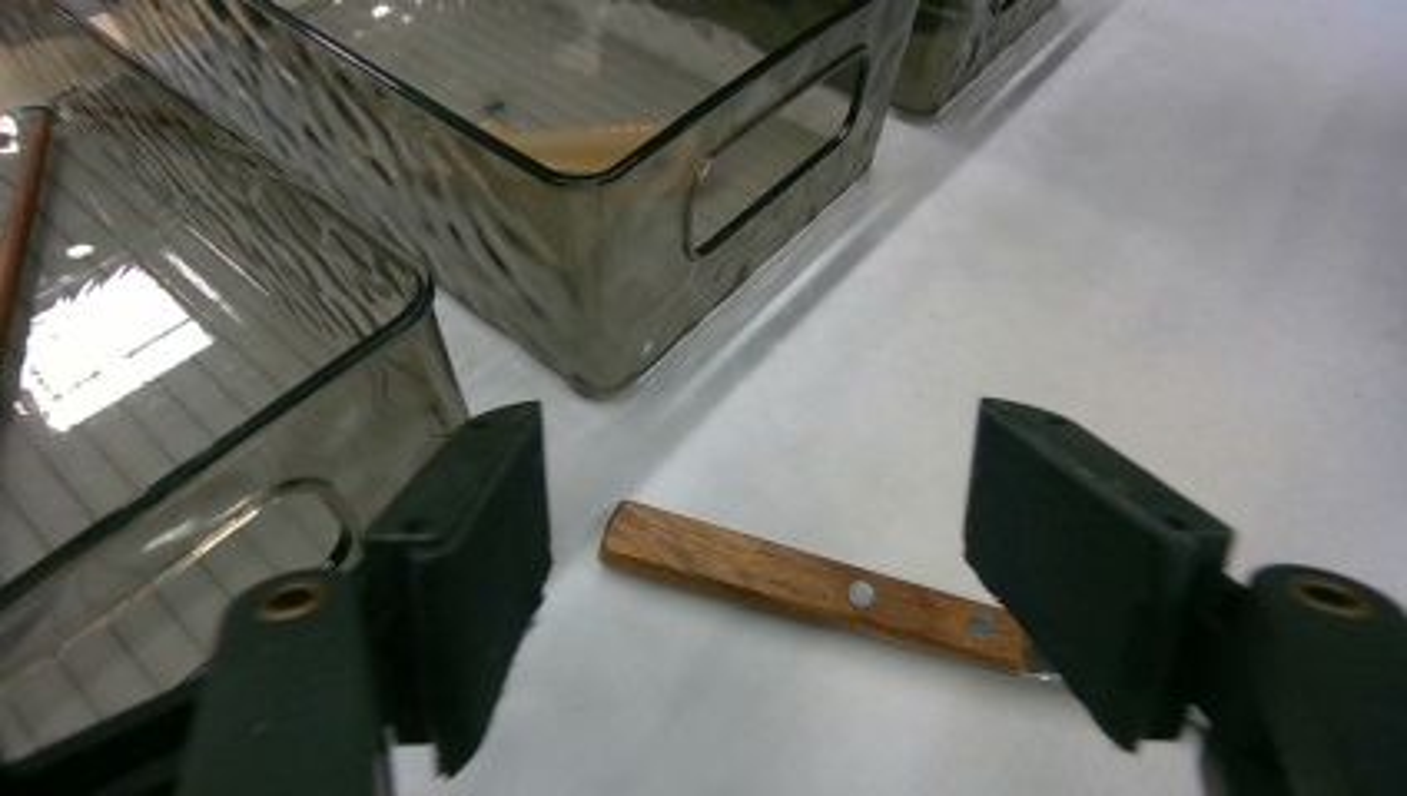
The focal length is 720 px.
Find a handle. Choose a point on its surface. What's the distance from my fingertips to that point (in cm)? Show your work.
Where the fingertips would meet: at (764, 446), depth: about 11.4 cm
Handle: at (662, 545), depth: about 17.0 cm
Forward = object depth - fingertip depth = 17.0 - 11.4 = 5.6 cm
Right of the fingertips: about -1.9 cm
Down from the fingertips: about 2.7 cm
Straight-line distance = sqrt(forward^2 + right^2 + down^2) = sqrt(5.6^2 + (-1.9)^2 + 2.7^2) = 6.5 cm
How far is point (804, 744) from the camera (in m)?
0.155
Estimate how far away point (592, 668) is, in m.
0.162
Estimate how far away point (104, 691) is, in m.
0.153
